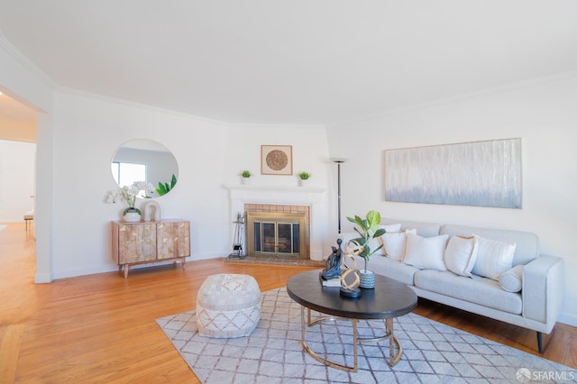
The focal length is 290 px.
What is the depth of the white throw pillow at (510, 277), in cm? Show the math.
Edge pixels: (517, 265), (517, 293)
Actual size ≈ 23.7 cm
Apparent size = 293 − 265 = 28 px
Distance = focal length × actual size / apparent size = 290 × 23.7 / 28 = 245.5 cm
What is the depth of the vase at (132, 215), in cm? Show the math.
Edge pixels: (122, 216), (141, 216)
Actual size ≈ 27.6 cm
Apparent size = 141 − 122 = 19 px
Distance = focal length × actual size / apparent size = 290 × 27.6 / 19 = 421.3 cm
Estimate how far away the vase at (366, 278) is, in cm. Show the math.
Edge pixels: (367, 270), (367, 289)
Actual size ≈ 15.4 cm
Apparent size = 289 − 270 = 19 px
Distance = focal length × actual size / apparent size = 290 × 15.4 / 19 = 235.1 cm
